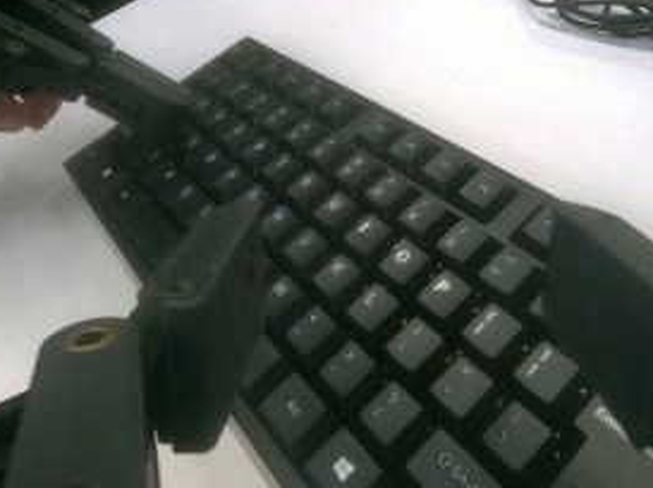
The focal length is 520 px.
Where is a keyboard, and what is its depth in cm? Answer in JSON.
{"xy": [417, 386], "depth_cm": 15.1}
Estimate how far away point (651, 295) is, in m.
0.07
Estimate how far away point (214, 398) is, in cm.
7.2
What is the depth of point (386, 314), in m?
0.16
